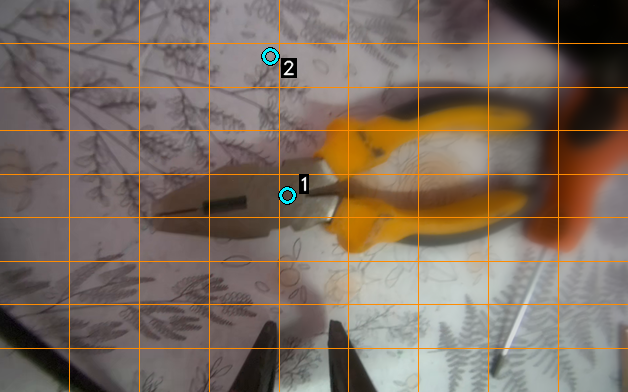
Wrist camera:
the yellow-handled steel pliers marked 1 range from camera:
0.076 m
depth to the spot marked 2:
0.087 m
